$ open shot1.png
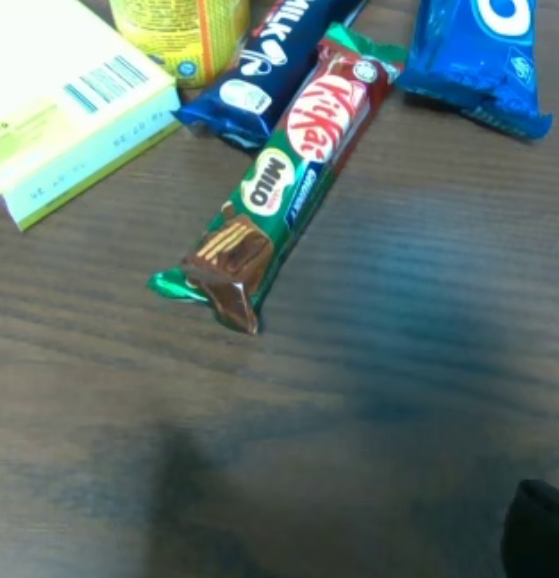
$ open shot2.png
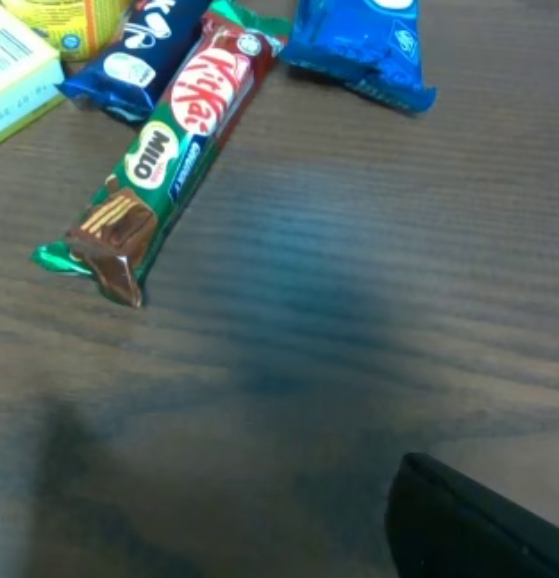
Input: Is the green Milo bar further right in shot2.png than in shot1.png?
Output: No.
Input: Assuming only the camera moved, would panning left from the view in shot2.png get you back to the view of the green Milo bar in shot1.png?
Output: Yes.
